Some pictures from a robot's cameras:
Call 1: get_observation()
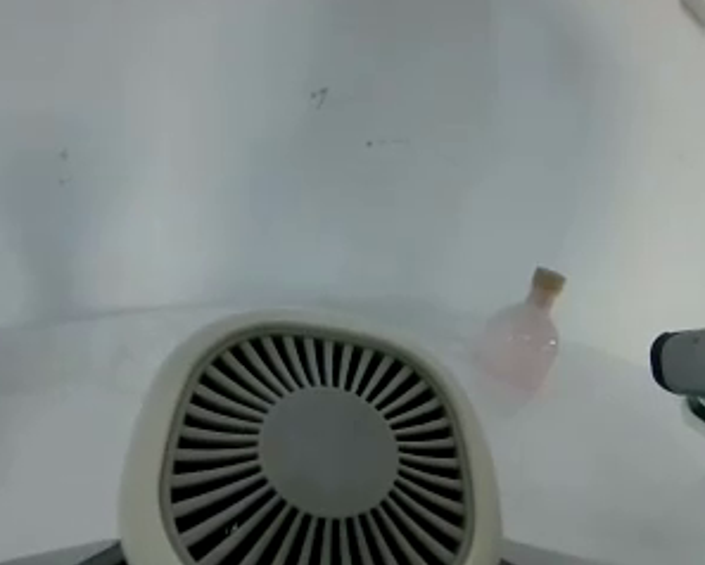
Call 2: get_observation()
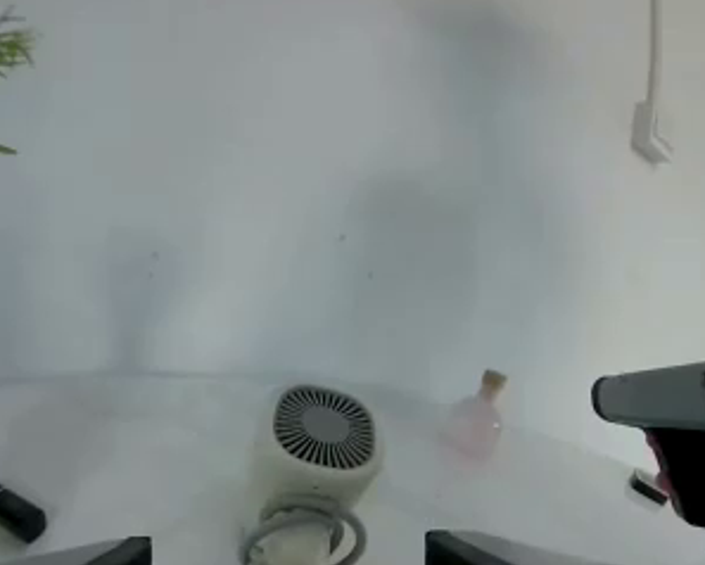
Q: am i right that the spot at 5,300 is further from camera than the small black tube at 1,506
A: Yes.
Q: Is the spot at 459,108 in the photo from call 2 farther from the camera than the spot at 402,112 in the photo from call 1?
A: Yes.
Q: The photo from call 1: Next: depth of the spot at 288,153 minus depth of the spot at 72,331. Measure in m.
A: 0.100 m.
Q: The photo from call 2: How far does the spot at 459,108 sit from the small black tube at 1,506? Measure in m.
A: 0.651 m.
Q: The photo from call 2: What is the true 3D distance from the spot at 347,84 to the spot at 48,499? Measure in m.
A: 0.547 m.
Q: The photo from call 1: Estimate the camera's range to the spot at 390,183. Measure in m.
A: 0.381 m.
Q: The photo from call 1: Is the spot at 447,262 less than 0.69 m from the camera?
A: Yes.
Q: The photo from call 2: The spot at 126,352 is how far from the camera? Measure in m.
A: 0.438 m.
